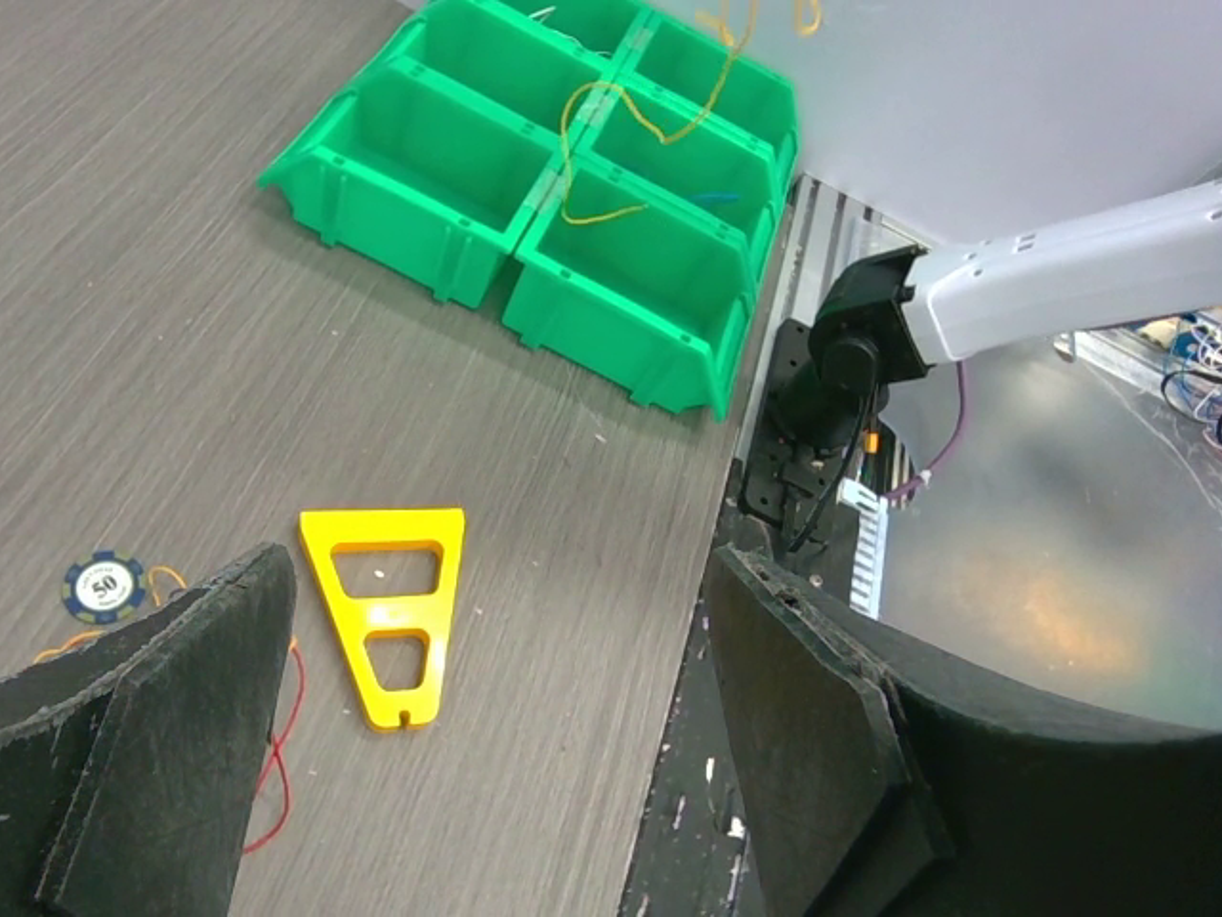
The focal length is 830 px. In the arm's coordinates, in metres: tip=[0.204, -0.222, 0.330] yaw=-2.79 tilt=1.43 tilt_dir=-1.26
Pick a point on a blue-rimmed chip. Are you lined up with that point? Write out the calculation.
Blue-rimmed chip: at (102, 591)
Spot straight below the gripper: (346, 825)
Offset right in the image ~ -0.138 m
Offset up in the image ~ 0.107 m
Image right, in the arm's axes = (cos(yaw), sin(yaw)) = (cos(-2.79), sin(-2.79)) = (-0.939, -0.344)
Image up, in the arm's axes = (-sin(yaw), cos(yaw)) = (0.344, -0.939)
Move = offset right * image right + offset up * image up = -0.138 * (-0.939, -0.344) + 0.107 * (0.344, -0.939) = (0.166, -0.053) m
Target = tip + move = (0.204, -0.222) + (0.166, -0.053) = (0.370, -0.275) m
Length of the move = sqrt(0.166**2 + (-0.053)**2) = 0.174 m
Lined up (within 0.02 m)? 0.174 >= 0.02, so no
